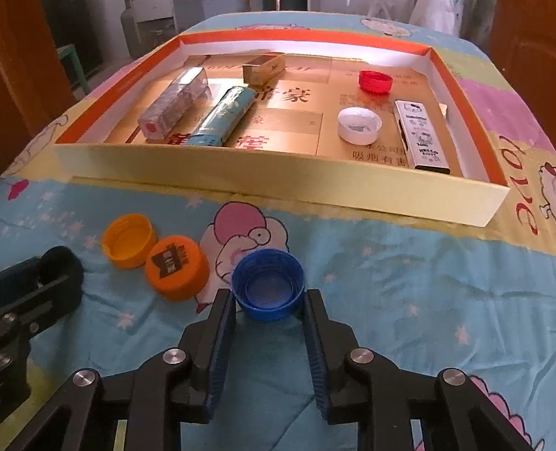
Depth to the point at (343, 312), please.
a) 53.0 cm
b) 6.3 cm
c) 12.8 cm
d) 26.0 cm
c)
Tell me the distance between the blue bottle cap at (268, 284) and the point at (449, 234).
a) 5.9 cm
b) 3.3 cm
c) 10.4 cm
c)
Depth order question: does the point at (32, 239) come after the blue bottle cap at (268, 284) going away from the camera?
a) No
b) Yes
b)
